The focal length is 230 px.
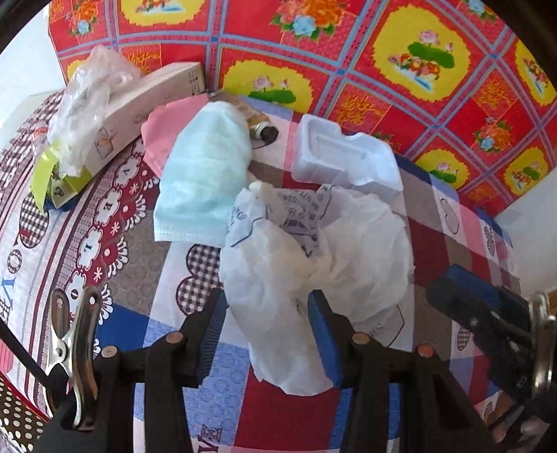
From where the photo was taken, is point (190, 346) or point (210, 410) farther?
point (210, 410)

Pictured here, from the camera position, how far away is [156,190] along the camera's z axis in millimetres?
168

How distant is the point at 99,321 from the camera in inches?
4.43

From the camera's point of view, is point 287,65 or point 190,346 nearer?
point 190,346

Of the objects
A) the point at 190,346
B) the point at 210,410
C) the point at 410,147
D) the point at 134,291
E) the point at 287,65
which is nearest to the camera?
the point at 190,346

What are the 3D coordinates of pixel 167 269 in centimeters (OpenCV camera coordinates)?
(-7.9, 3.0, 14.4)

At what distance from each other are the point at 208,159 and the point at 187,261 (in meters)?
0.074

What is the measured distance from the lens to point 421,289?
0.628 feet

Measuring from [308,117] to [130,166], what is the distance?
18.1 centimetres

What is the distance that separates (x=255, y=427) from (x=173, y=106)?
25.8 centimetres

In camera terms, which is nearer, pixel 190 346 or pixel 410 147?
pixel 190 346

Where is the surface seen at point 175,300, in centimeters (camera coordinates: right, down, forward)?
(-7.0, 5.1, 13.7)

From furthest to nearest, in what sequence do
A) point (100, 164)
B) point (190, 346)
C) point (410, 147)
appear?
point (410, 147), point (100, 164), point (190, 346)

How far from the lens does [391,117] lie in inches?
9.47

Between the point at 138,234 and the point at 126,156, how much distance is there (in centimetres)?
8.9

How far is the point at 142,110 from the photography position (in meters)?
0.168

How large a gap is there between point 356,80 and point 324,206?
166 mm

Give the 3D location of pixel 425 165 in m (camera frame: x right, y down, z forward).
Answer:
(0.231, -0.097, 0.290)

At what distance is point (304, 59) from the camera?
20.0 cm

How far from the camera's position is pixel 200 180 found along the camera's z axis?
0.467ft

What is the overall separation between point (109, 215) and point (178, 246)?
0.231 feet

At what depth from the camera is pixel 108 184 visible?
158 mm

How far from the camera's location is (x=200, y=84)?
0.218 meters
